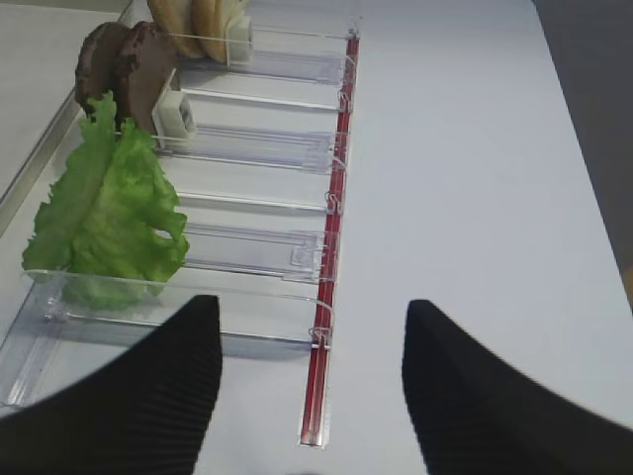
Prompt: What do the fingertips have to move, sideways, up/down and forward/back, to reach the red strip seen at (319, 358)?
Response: right 0.2 centimetres / down 11.7 centimetres / forward 13.8 centimetres

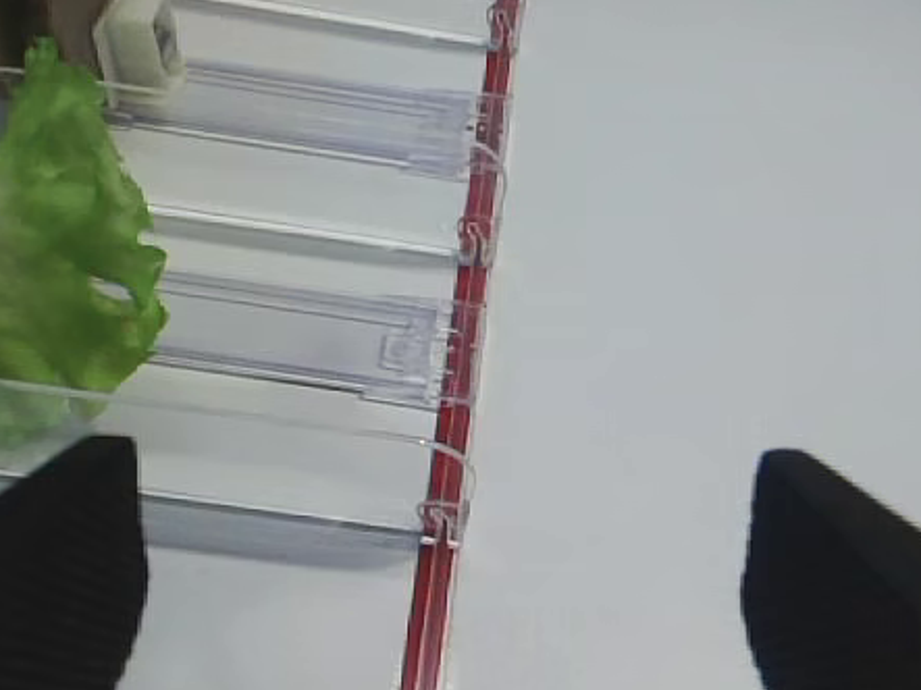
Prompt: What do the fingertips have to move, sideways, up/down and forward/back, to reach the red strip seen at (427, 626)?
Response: left 0.8 centimetres / down 12.4 centimetres / forward 12.3 centimetres

